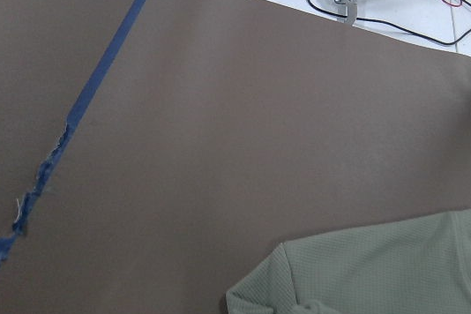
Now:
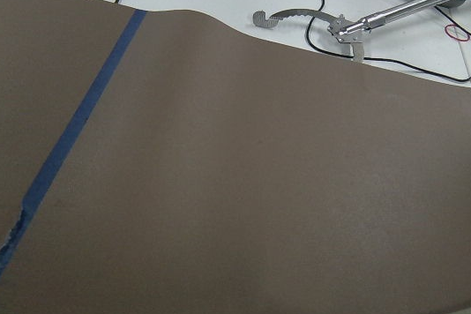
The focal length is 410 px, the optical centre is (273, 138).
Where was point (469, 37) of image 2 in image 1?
[461, 3]
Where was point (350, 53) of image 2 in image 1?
[345, 13]
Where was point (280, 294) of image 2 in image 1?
[257, 198]
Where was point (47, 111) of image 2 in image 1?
[82, 52]
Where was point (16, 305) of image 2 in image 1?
[65, 190]
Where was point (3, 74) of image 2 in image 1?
[45, 20]
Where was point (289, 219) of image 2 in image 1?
[269, 146]
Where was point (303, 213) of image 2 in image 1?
[281, 143]
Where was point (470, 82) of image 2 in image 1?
[455, 46]
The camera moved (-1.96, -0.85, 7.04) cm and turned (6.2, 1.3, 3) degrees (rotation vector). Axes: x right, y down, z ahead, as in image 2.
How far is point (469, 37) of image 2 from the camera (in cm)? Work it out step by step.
Same point in image 1: (461, 3)
Lens distortion: small
With the camera's turn undone = (461, 3) rotated by (-6.2, -1.3, -3) degrees = (439, 43)
Shift in x = 439 - 469 = -30 px
Pixels from centre = 439 - 273 = 166 px
Depth = (focal length * move right - pixels from centre * move ahead) / shift = (410 * (-1.96) - 166 * 7.04) / (-30) = (-803.6 - 1168.64) / (-30) = -1972.24 / (-30) = 65.7 cm
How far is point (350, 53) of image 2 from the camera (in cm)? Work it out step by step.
Same point in image 1: (345, 13)
Lens distortion: small
With the camera's turn undone = (345, 13) rotated by (-6.2, -1.3, -3) degrees = (328, 57)
Shift in x = 328 - 350 = -22 px
Pixels from centre = 328 - 273 = 55 px
Depth = (focal length * move right - pixels from centre * move ahead) / shift = (410 * (-1.96) - 55 * 7.04) / (-22) = (-803.6 - 387.2) / (-22) = -1190.8 / (-22) = 54.1 cm
